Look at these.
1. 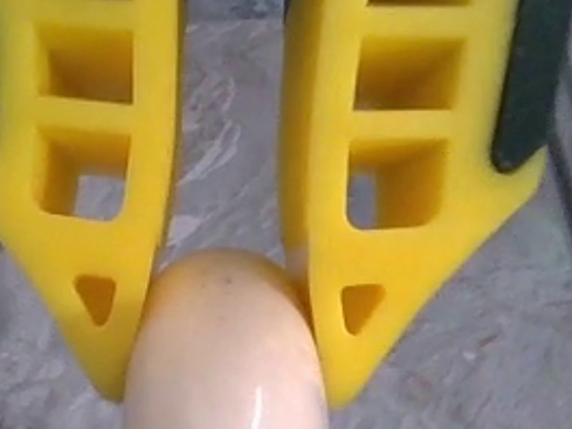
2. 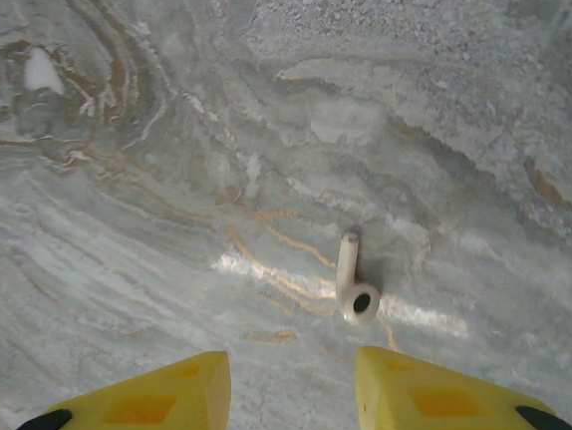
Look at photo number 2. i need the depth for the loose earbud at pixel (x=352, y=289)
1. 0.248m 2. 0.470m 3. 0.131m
3. 0.131m
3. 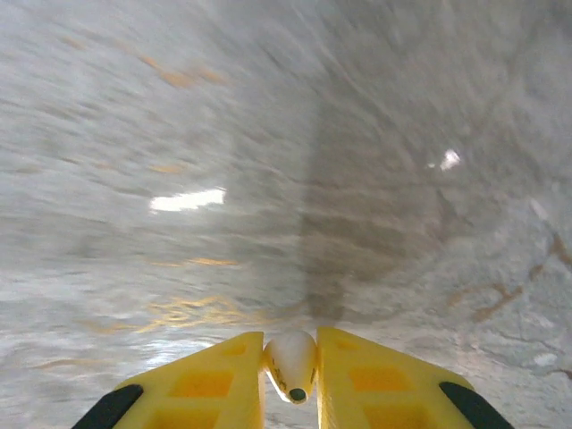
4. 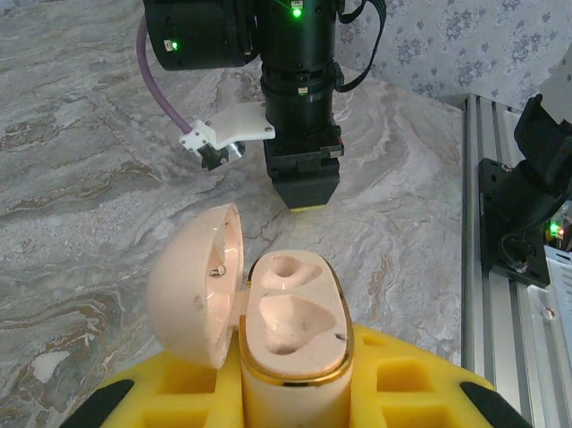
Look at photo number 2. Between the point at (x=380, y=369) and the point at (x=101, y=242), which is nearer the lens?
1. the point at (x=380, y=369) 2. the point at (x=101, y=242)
1. the point at (x=380, y=369)
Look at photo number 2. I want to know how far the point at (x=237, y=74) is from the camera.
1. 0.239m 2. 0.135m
2. 0.135m
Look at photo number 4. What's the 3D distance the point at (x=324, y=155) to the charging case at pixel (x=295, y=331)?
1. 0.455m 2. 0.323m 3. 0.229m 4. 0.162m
3. 0.229m
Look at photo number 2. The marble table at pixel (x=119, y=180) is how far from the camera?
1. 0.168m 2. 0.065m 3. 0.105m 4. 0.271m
1. 0.168m
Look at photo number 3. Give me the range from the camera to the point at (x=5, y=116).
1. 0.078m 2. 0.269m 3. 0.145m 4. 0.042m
1. 0.078m
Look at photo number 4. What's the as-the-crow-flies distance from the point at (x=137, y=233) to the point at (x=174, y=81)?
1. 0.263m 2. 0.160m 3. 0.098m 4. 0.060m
1. 0.263m
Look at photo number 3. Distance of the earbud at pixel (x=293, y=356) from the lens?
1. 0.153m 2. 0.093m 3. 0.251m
2. 0.093m
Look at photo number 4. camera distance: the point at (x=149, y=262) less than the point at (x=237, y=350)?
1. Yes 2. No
2. No
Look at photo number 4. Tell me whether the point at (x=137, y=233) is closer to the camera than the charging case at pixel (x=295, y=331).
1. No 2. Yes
1. No
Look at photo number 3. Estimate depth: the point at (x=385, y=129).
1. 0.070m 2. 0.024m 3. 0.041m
1. 0.070m
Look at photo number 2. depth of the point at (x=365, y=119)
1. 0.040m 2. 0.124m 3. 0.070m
2. 0.124m
